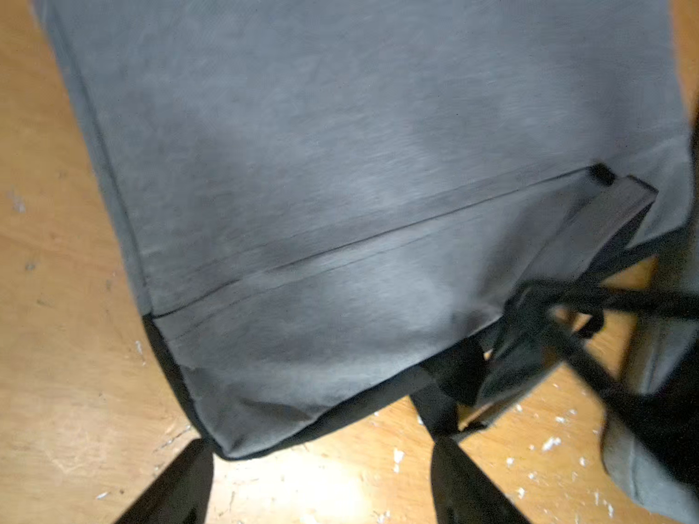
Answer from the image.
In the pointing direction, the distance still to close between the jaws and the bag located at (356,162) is 9.9 cm.
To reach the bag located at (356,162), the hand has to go right.
